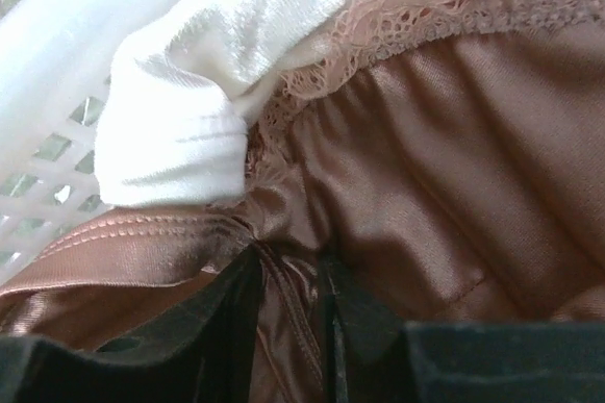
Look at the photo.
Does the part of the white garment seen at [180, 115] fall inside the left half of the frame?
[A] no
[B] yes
B
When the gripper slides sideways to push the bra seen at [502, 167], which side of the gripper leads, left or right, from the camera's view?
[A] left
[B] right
B
